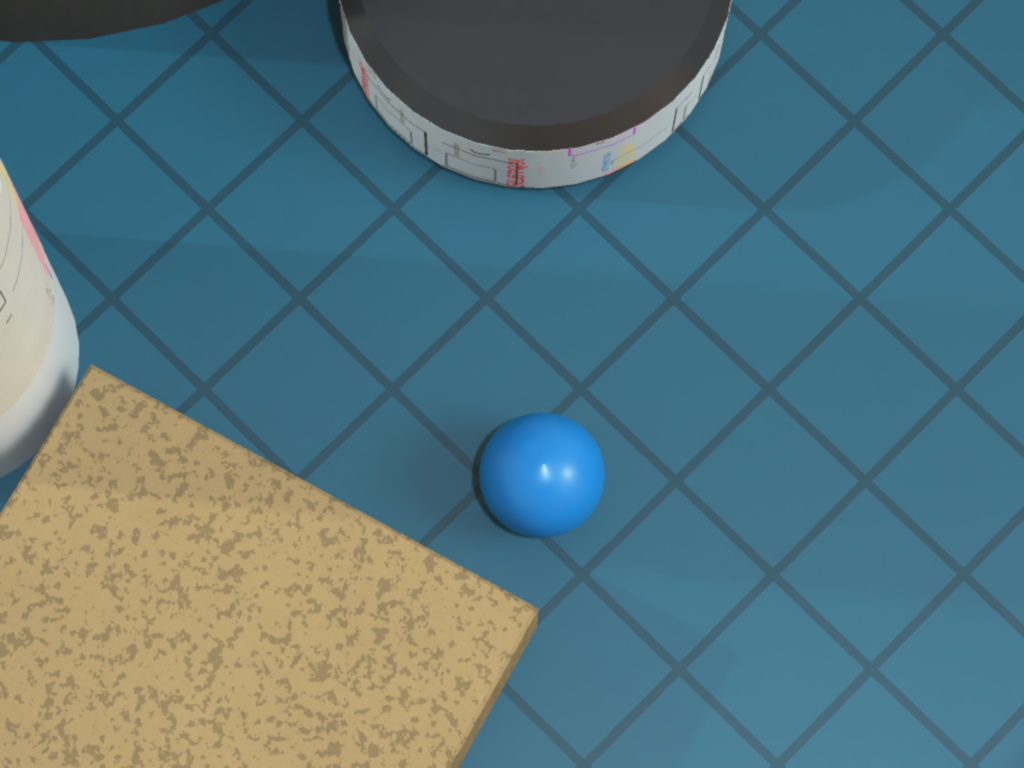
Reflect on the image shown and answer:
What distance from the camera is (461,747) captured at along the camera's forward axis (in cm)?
63.1

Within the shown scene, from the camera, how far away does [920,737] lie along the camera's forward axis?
0.656 meters

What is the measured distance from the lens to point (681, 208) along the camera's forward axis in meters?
0.684

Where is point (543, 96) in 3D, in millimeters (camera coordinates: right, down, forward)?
(7, -60, 652)

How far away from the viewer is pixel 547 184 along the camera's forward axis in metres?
0.677

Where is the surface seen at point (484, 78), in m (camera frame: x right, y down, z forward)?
(-0.006, -0.064, 0.653)

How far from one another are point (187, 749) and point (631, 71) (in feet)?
0.550

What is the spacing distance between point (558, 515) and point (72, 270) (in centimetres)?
12.2

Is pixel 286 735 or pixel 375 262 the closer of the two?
pixel 286 735

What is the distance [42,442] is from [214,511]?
49 millimetres

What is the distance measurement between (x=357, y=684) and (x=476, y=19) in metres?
0.142

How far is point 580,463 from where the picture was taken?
64.5cm

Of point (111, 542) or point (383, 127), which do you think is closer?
point (111, 542)

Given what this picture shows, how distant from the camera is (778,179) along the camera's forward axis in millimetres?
685

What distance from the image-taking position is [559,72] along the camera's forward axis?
654 mm

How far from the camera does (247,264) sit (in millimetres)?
679

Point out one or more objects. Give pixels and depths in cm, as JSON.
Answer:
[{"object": "ball", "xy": [541, 475], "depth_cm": 64.2}]
